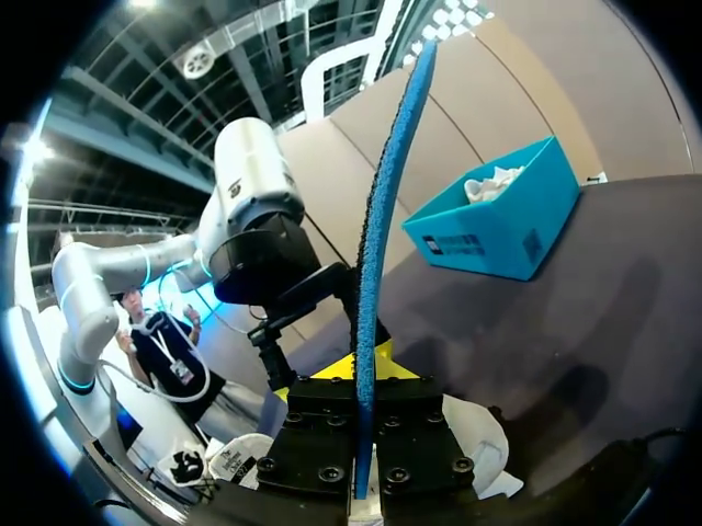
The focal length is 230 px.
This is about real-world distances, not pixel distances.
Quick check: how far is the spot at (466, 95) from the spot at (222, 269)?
2.07 meters
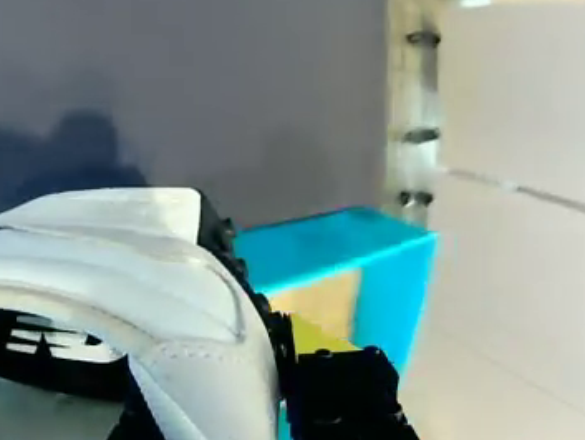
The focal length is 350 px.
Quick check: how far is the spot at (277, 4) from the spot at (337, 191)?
0.26 meters
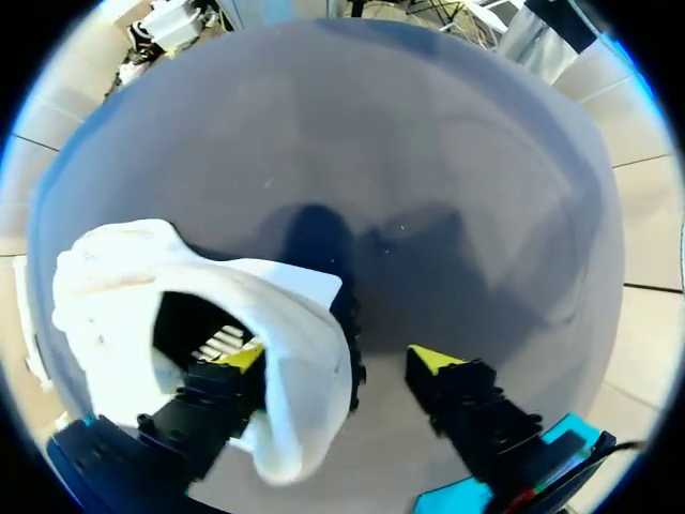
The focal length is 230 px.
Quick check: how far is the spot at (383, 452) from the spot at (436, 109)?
0.34 meters
